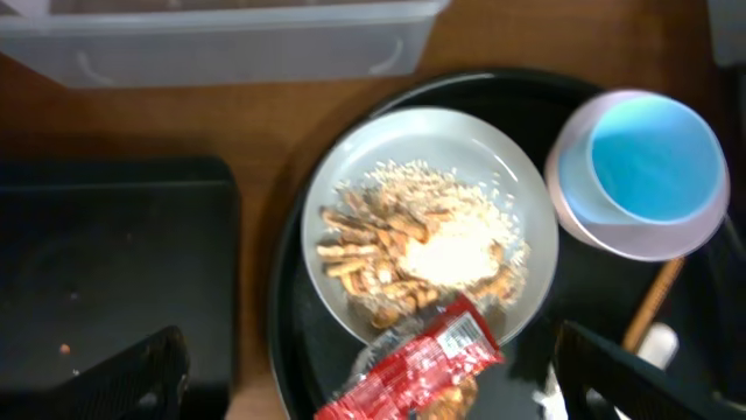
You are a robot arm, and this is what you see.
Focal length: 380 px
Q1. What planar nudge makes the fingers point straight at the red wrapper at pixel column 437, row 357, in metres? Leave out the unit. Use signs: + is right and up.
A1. 0.041, -0.116

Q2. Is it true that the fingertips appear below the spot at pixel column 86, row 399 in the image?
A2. nope

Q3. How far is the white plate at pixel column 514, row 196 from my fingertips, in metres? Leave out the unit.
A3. 0.236

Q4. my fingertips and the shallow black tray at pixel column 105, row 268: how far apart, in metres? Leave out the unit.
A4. 0.280

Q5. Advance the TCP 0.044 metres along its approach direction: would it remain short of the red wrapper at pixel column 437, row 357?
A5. yep

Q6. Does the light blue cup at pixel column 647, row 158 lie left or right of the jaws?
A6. right

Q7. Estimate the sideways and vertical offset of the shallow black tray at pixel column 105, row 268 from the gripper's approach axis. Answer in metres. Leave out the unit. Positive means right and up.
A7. -0.204, -0.094

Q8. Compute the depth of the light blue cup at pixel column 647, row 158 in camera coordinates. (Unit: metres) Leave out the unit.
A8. 0.261

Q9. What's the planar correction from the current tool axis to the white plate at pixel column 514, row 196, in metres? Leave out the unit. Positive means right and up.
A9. 0.111, -0.049

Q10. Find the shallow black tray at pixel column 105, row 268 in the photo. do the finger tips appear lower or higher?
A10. lower

